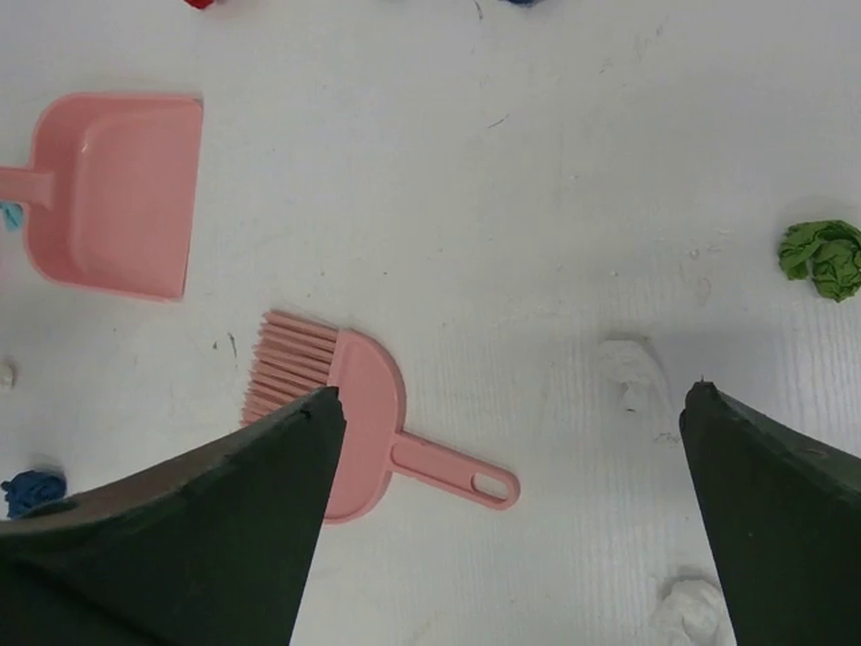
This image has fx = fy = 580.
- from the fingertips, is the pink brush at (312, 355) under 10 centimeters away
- Nope.
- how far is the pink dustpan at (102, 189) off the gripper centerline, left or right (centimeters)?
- Left by 30.8 centimeters.
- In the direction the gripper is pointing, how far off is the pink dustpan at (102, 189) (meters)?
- 0.271 meters.
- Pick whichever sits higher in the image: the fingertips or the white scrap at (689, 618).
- The fingertips.
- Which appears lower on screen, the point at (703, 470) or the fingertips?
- The point at (703, 470).
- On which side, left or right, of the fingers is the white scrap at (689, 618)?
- Right.
